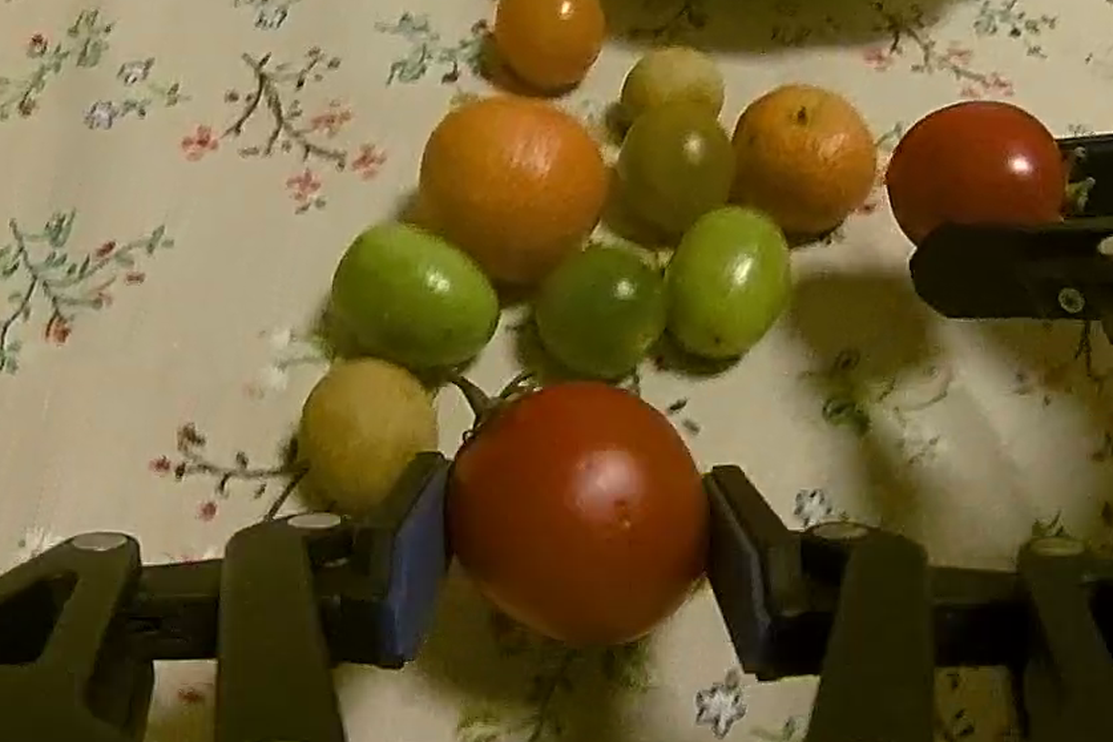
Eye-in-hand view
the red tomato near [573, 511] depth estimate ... 12.8 cm.
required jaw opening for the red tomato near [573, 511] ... 3.5 cm.
